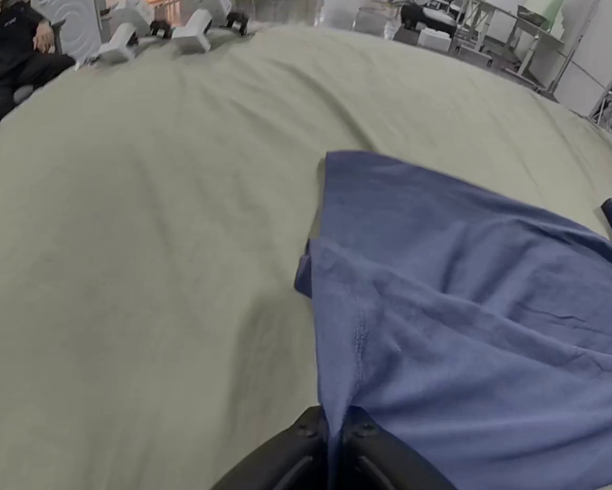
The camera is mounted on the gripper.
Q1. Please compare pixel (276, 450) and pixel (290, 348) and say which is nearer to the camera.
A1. pixel (276, 450)

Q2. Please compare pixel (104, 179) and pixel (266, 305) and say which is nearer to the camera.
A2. pixel (266, 305)

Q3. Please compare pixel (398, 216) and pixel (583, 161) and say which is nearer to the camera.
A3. pixel (398, 216)

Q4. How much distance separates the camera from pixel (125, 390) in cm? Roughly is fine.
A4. approximately 16 centimetres

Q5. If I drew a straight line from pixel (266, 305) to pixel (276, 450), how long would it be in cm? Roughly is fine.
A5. approximately 14 centimetres

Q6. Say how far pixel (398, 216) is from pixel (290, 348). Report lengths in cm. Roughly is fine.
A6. approximately 15 centimetres

